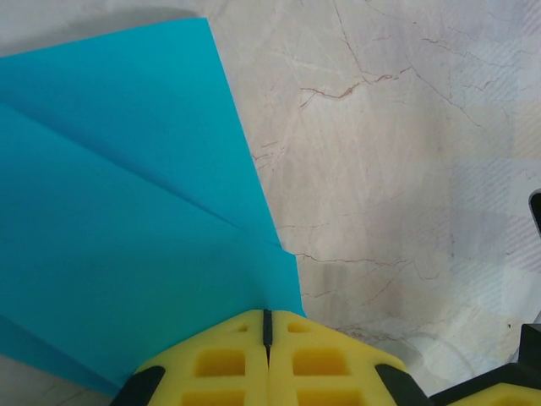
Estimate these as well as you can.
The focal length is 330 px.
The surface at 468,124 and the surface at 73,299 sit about 0.21m from each other.
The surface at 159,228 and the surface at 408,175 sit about 0.12m from each other.
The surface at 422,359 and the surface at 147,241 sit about 0.17m from each other.
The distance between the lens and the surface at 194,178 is 0.07m.
